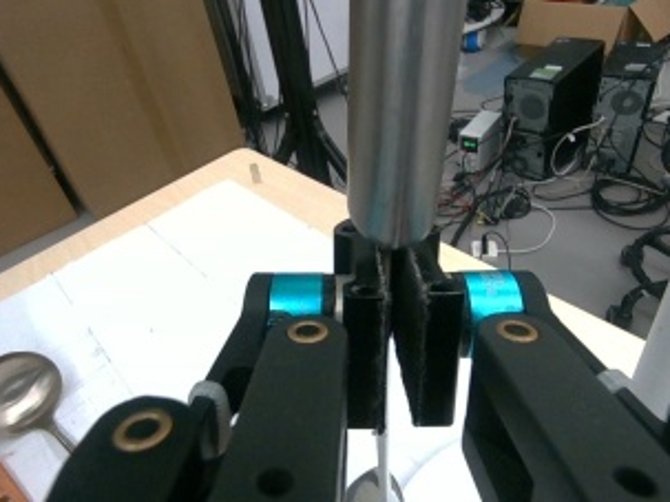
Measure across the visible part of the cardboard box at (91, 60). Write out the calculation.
True span ≈ 74.8 cm
Edge pixels: (23, 96), (202, 3)
Span in pixels = √((202 − 23)² + (96 − 3)²) = 202 px
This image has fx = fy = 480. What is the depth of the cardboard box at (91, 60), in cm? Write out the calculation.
Distance = focal length × true span ÷ span in pixels = 480 × 74.8 ÷ 202 = 177.7 cm
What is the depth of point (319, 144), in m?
1.594
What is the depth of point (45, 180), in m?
1.851
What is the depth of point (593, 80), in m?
1.642
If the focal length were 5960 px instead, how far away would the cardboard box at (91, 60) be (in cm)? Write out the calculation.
Distance = focal length × true span ÷ span in pixels = 5960 × 74.8 ÷ 202 = 2207.0 cm
